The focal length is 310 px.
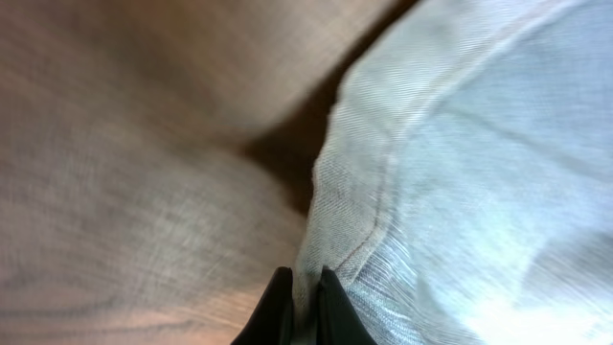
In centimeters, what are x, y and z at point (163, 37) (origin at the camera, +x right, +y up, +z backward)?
(-4.1, 3.9, -8.8)

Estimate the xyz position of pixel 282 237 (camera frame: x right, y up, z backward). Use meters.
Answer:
(-0.010, -0.026, -0.127)

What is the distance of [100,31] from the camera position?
0.08 metres

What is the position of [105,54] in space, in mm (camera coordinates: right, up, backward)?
(-57, 33, -86)

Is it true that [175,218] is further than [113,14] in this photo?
Yes

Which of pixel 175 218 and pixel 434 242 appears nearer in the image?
pixel 175 218

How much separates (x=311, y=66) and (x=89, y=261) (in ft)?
0.34

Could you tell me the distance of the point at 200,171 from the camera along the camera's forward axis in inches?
4.22

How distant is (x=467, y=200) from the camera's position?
0.14m

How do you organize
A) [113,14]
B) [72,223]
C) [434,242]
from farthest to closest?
[434,242] > [72,223] > [113,14]

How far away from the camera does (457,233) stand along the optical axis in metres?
0.15

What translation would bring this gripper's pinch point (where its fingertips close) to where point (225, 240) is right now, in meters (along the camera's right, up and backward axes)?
(-0.031, 0.008, -0.026)

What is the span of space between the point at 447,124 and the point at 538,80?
4.1cm

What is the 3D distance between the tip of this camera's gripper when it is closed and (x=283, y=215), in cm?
3.3

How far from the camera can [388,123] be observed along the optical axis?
11.4 centimetres

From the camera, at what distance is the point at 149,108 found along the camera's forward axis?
0.312 ft

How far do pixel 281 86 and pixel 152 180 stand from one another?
0.175 ft

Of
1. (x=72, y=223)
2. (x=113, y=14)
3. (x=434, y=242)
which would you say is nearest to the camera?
(x=113, y=14)

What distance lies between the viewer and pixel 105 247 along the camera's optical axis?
110 mm

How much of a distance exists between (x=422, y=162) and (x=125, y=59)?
0.11 m

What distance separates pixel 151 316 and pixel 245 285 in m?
0.04

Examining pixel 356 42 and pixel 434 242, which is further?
pixel 434 242

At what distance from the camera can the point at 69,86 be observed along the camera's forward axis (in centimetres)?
8.8

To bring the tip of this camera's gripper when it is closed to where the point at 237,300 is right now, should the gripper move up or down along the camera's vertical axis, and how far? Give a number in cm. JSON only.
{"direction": "down", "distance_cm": 2.2}

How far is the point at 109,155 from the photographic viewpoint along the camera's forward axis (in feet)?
0.32

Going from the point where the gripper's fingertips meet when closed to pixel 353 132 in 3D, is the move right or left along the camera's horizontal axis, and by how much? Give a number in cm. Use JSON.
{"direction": "right", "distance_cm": 1.7}

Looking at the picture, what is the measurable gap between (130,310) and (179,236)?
1.61 inches
